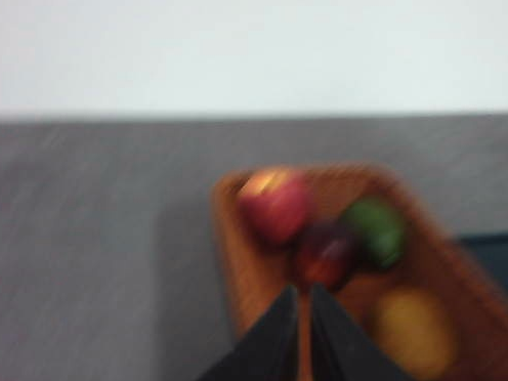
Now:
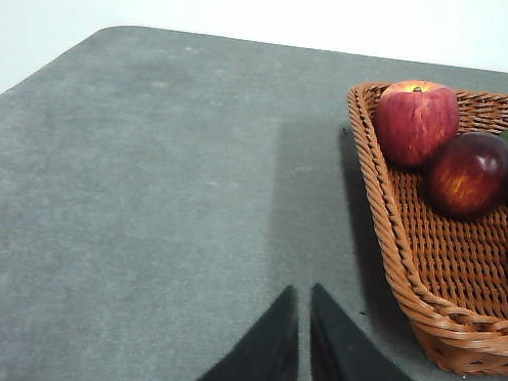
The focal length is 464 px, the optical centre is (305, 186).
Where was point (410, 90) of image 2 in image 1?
[265, 185]
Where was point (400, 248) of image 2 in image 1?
hidden
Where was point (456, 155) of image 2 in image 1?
[311, 244]
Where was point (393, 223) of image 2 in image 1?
hidden
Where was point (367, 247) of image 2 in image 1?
hidden
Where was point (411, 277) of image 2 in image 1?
out of view
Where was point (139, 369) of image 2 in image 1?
out of view
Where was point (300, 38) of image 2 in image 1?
[165, 108]
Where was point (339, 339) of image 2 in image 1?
on the gripper
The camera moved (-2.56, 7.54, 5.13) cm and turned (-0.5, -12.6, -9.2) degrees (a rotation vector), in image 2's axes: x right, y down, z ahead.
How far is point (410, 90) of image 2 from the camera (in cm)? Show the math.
Same point in image 1: (265, 185)
Lens distortion: small
Without the rotation = (265, 185) rotated by (0.5, 12.6, 9.2) degrees = (368, 183)
Shift in y = 183 − 90 = 93 px
Pixels from centre = 183 − 186 = -3 px
Depth = (focal length × move down − pixels from centre × move ahead) / shift = (464 × 7.54 − (-3) × 5.13) / 93 = (3498.56 − (-15.39)) / 93 = 3513.95 / 93 = 37.8 cm
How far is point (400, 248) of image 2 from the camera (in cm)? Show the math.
Same point in image 1: hidden, so can't triangulate
Depth ≈ 23.4 cm
